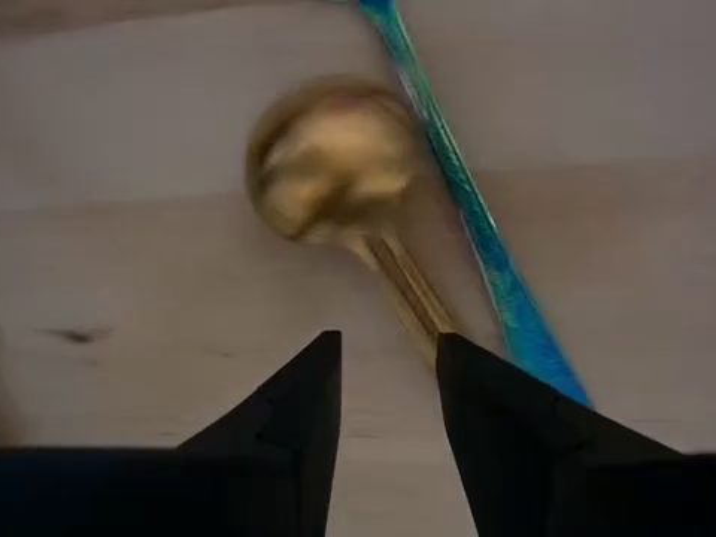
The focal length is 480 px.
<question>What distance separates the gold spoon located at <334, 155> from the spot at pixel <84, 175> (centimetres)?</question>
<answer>8 centimeters</answer>
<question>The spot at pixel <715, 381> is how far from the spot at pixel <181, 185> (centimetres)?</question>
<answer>17 centimeters</answer>
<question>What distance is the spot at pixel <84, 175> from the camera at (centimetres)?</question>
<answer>14 centimeters</answer>
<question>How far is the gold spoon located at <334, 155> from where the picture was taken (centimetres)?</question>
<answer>13 centimeters</answer>
